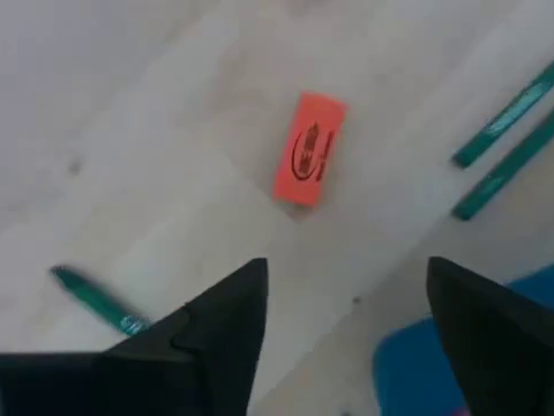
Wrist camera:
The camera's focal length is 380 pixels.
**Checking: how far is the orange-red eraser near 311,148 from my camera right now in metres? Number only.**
0.161

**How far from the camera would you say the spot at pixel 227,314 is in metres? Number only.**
0.072

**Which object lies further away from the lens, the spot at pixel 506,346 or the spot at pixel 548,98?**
spot at pixel 548,98

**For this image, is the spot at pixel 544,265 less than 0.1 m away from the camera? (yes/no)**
No

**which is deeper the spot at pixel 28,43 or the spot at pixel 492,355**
spot at pixel 28,43

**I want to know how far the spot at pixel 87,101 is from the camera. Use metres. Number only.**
0.165

